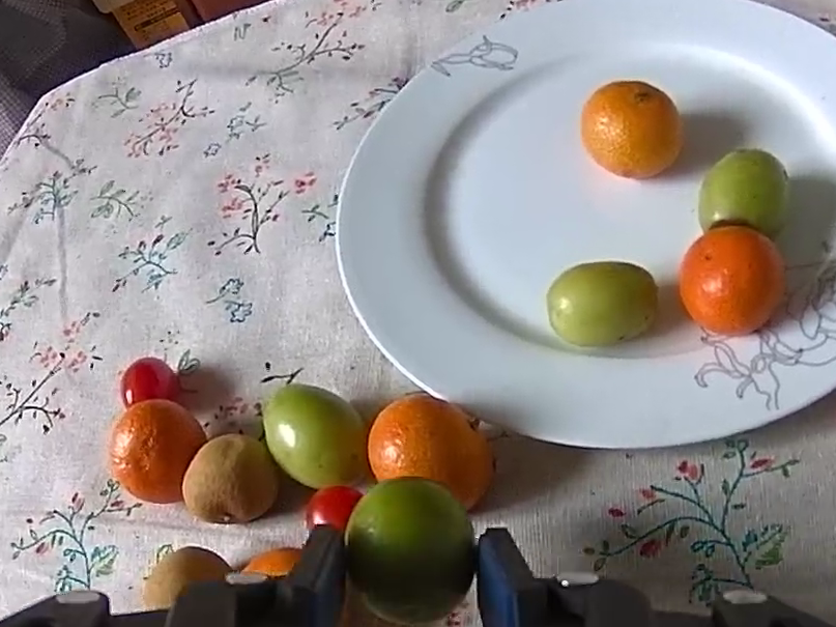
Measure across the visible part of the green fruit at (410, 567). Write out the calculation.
Real size: about 2.7 cm
Endpoints: (410, 478), (410, 624)
Size in pixels = 624 - 478 = 146 px
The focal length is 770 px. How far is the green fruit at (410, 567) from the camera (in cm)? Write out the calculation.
Depth = focal length * real size / size in pixels = 770 * 2.7 / 146 = 14.2 cm
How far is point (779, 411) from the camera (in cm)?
17.8
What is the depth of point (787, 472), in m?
0.18
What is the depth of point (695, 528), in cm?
18.2
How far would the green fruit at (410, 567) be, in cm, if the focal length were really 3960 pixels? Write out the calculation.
Depth = focal length * real size / size in pixels = 3960 * 2.7 / 146 = 73.2 cm
